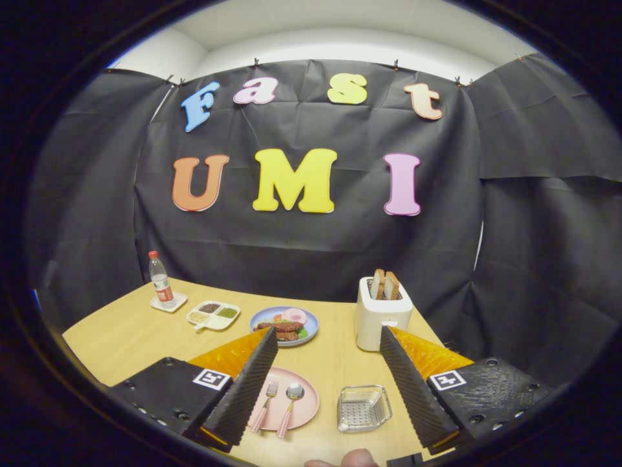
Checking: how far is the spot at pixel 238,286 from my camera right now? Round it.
0.88 m

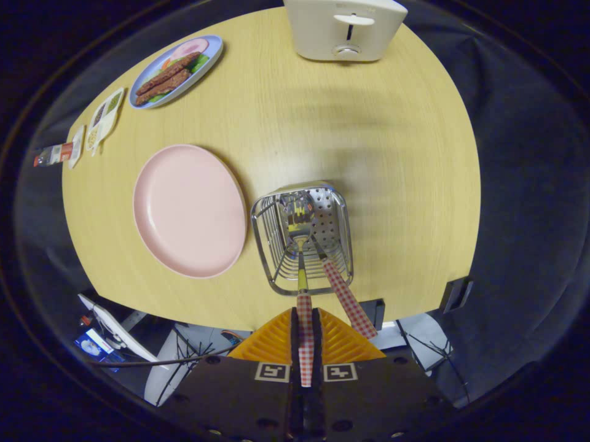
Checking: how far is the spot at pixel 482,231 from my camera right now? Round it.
0.22 m

